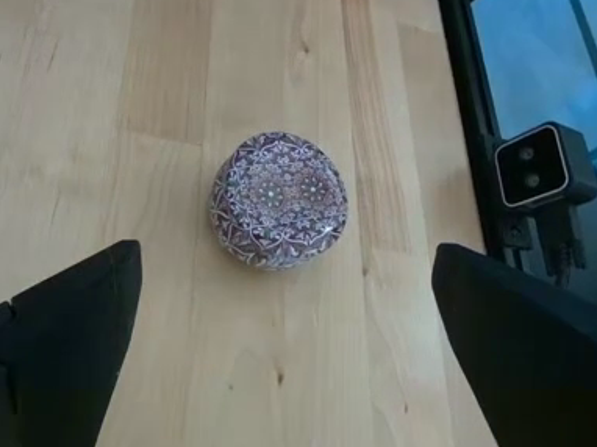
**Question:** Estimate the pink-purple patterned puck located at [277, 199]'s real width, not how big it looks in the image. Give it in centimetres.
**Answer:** Around 6.5 cm

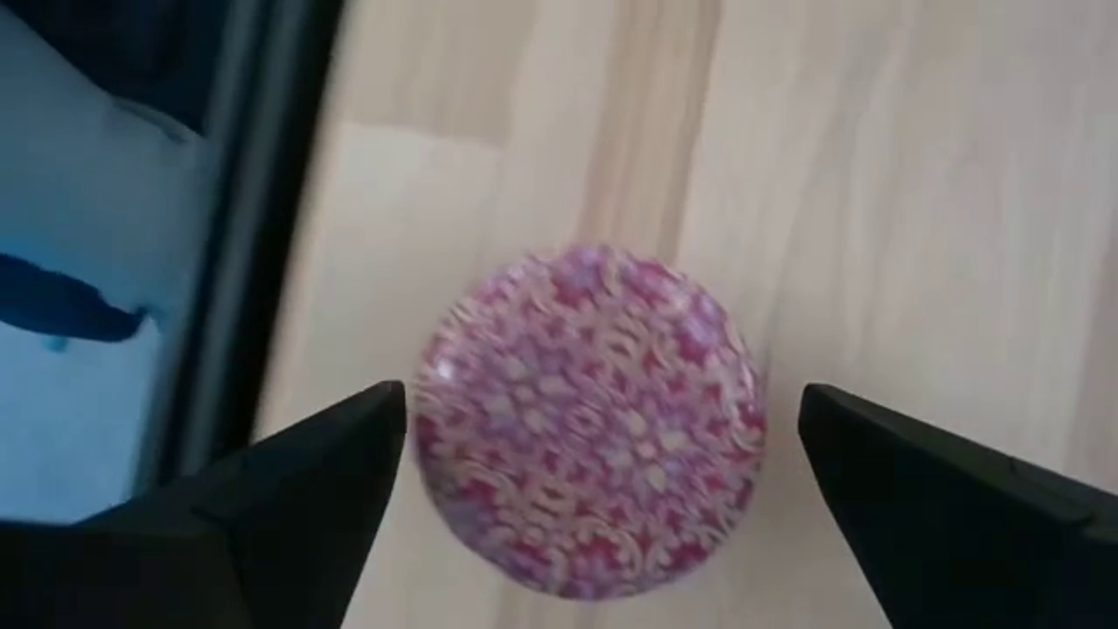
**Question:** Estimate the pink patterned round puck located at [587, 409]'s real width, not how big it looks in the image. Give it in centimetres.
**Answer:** Around 5.6 cm

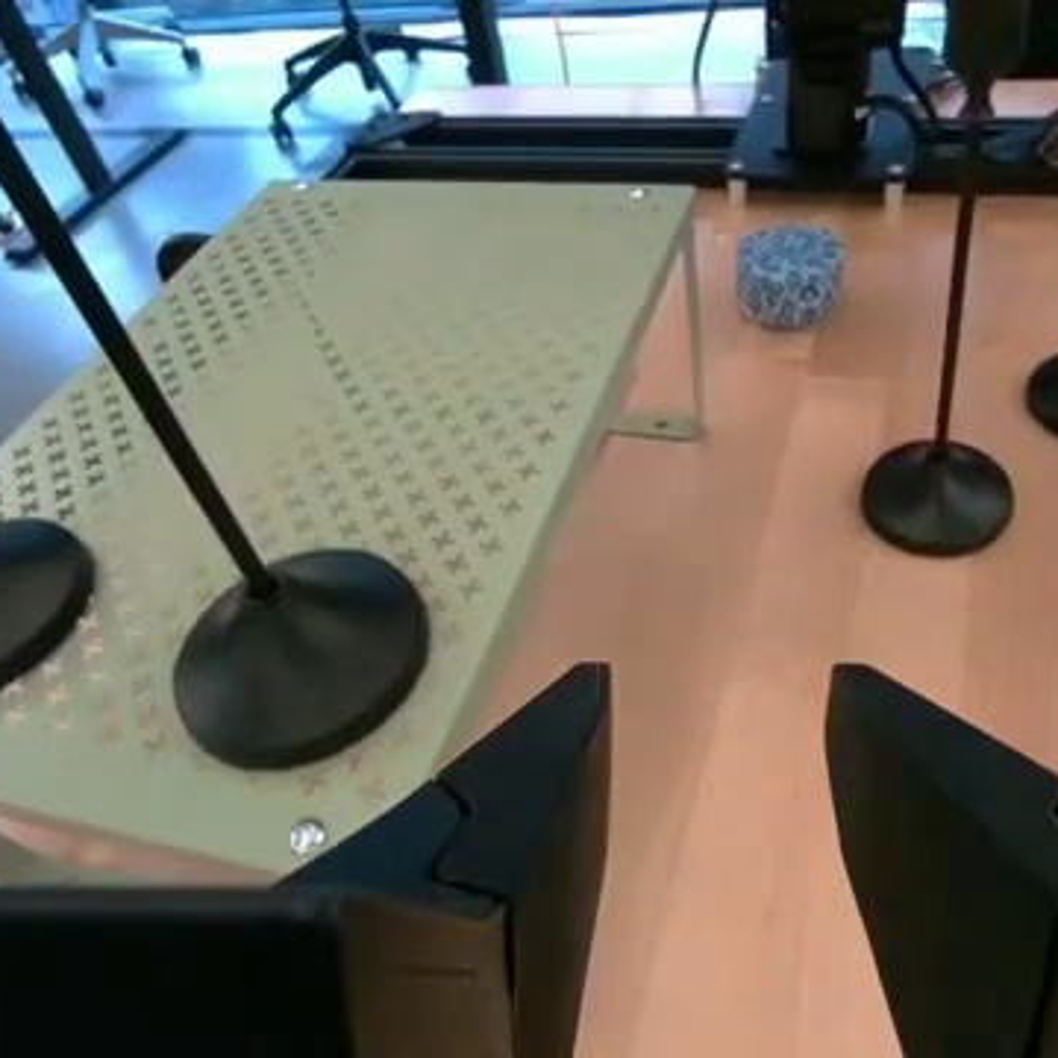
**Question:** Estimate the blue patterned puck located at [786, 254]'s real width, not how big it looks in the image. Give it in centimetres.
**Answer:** Around 5.7 cm

